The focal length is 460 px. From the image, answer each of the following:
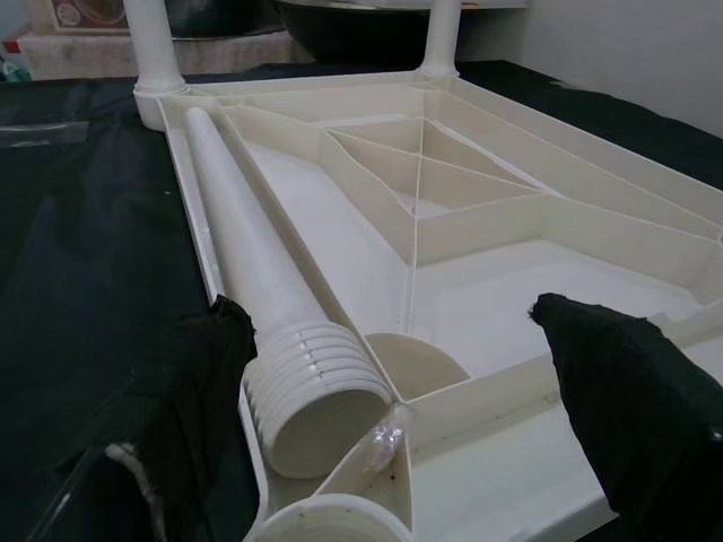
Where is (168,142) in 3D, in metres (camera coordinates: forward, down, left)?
(0.361, -0.102, 0.156)

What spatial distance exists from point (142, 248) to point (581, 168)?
0.308 m

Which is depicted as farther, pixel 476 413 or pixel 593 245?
pixel 593 245

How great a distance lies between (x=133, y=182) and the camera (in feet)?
1.107

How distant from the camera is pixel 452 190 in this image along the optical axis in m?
0.323

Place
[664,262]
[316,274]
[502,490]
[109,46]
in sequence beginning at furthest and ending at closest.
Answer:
[109,46] > [664,262] > [316,274] > [502,490]

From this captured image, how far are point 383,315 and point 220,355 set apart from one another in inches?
5.94

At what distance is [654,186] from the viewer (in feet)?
1.081

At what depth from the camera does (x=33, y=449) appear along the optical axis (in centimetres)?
16.8

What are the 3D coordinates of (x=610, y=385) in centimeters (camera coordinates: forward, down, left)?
(7.7, 1.9, -4.0)

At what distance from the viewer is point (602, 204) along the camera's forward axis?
32.6 cm

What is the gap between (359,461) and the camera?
0.439 ft

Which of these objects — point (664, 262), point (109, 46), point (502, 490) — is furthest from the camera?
point (109, 46)

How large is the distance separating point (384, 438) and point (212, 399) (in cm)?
7.4

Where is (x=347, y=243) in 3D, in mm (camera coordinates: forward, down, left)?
(286, -18, 13)

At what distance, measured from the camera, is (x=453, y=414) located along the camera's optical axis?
162 mm

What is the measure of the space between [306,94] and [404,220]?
0.227 metres

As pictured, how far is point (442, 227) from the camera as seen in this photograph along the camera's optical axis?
0.268 meters

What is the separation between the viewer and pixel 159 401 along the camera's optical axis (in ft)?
0.208

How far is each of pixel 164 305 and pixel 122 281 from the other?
35mm

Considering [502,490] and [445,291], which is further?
[445,291]

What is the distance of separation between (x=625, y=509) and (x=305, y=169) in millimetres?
332

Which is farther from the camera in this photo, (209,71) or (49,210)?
(209,71)
